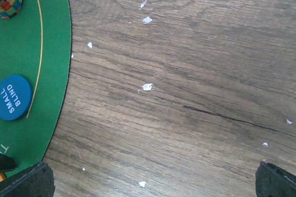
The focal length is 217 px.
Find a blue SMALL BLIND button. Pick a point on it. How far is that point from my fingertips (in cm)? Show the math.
Where the fingertips would meet: at (155, 175), depth ≈ 9.5 cm
Blue SMALL BLIND button: at (12, 97), depth ≈ 22.8 cm
Forward = object depth − fingertip depth = 22.8 − 9.5 = 13.3 cm
Right of the fingertips ≈ -15.0 cm
Down from the fingertips ≈ -3.5 cm
Straight-line distance = √(forward² + right² + down²) = √(13.3² + (-15.0)² + (-3.5)²) = 20.4 cm
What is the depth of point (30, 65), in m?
0.235
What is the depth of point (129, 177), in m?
0.189
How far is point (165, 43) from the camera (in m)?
0.202
